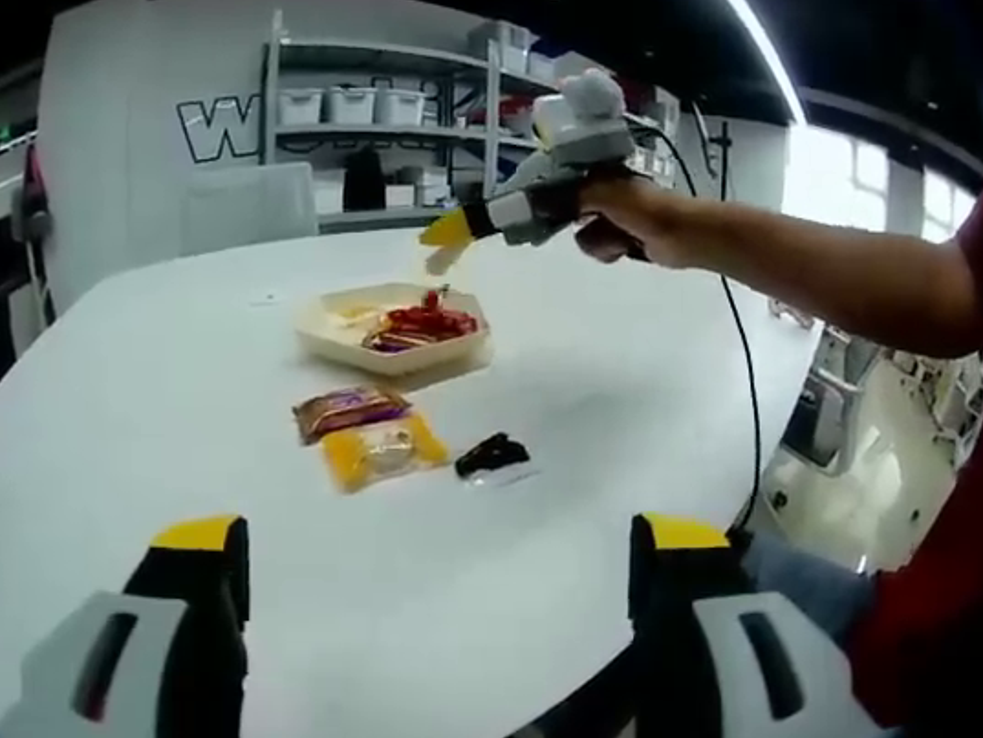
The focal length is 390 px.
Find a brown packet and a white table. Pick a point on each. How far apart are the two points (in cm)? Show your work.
Brown packet: pixel (350, 409), depth ≈ 28.1 cm
White table: pixel (118, 405), depth ≈ 28.3 cm
Difference in the image plane ≈ 25.6 cm
Depth difference = 28.3 - 28.1 = 0.2 cm
Distance = sqrt(difference in the image plane^2 + depth difference^2) = sqrt(25.6^2 + 0.2^2) = 25.6 cm
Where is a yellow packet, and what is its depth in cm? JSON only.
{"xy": [385, 453], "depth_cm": 24.3}
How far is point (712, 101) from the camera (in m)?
3.289
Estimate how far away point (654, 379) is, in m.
0.364
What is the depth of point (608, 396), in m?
0.338
